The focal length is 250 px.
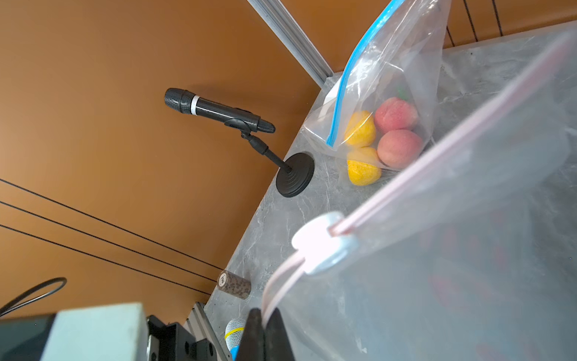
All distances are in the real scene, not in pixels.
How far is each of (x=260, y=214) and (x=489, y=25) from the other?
0.576 m

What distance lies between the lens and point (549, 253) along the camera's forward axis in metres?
0.294

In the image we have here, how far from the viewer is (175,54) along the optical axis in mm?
539

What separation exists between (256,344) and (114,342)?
1.48 inches

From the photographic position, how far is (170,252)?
23.72 inches

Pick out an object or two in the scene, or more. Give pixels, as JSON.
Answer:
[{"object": "bag", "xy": [457, 251]}]

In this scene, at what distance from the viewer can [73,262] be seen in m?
0.481

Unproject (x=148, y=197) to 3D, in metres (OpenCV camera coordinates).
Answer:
(-0.325, 0.036, 0.552)

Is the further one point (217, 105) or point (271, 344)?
point (217, 105)

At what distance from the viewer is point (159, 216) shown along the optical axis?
0.573 metres

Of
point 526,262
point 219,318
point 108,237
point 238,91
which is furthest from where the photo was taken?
point 238,91

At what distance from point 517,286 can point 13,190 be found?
765mm

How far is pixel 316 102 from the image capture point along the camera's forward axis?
28.90 inches

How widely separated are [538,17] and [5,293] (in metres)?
1.018

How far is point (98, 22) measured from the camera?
448 millimetres

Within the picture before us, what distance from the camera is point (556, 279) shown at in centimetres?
28.3

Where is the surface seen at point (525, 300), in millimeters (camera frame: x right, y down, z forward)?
(248, 118, 291)

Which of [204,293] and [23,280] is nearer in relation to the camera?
[23,280]
